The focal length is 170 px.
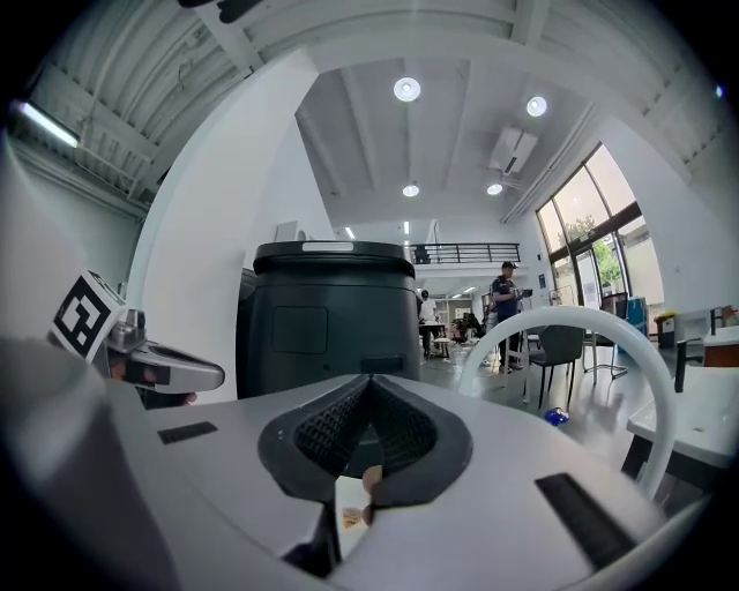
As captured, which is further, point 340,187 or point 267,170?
point 340,187

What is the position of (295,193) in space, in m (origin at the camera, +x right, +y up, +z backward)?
(-1.069, 1.400, -2.179)

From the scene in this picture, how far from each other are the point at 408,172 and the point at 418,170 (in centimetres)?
32.8

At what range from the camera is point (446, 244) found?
5.623m

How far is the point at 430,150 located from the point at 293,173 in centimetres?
396.0

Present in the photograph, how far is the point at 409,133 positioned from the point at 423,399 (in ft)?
17.735

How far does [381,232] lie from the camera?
624.7 cm

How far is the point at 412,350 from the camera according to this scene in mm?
475

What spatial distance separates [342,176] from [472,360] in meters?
6.358

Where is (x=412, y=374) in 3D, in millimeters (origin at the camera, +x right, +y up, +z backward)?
(120, -234, -457)

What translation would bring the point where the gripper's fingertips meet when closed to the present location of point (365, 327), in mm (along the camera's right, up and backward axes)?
(-6, -41, -346)

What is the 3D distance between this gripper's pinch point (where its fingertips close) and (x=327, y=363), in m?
0.357

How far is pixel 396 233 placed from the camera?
20.358 ft

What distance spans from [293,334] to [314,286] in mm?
139

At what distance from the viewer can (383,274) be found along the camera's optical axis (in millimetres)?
489

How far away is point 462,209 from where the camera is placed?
5.381 metres

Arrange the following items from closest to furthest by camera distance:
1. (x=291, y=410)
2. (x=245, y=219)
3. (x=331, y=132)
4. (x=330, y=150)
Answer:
1. (x=291, y=410)
2. (x=245, y=219)
3. (x=331, y=132)
4. (x=330, y=150)

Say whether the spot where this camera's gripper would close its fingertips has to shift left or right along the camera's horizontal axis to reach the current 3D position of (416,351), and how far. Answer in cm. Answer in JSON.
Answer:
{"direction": "right", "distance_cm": 14.1}

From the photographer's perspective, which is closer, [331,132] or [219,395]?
[219,395]

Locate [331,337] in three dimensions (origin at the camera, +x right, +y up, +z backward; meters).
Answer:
(-0.099, -0.119, -0.437)

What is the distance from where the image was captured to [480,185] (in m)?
4.633

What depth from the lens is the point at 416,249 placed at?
6.130 meters

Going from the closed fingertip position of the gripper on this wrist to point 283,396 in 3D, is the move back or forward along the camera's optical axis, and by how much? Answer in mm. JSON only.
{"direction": "back", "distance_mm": 32}

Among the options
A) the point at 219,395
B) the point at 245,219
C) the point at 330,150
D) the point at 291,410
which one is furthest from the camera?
the point at 330,150

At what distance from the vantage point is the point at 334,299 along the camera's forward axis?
45.8cm

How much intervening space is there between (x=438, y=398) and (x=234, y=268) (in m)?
0.517

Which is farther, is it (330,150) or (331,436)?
(330,150)
